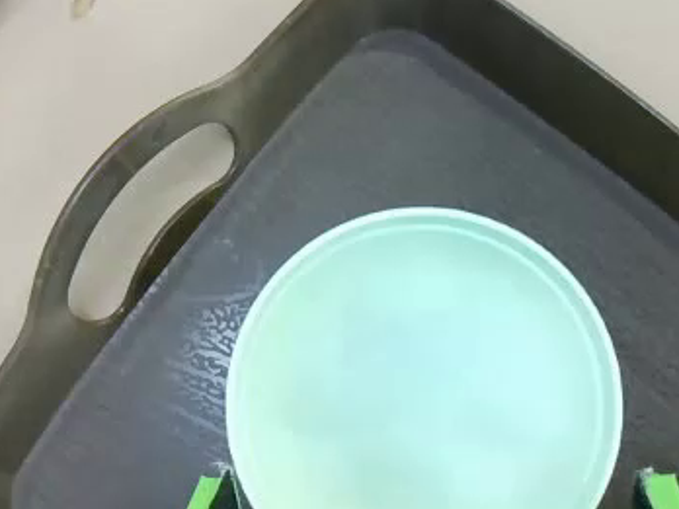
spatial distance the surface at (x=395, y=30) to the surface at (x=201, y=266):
119 mm
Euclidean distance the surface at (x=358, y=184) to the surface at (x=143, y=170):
79 mm
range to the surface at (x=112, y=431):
239 mm
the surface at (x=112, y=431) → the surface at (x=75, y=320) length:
41 mm
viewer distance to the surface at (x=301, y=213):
256 mm
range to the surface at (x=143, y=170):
250 mm
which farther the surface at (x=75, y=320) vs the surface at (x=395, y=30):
the surface at (x=395, y=30)
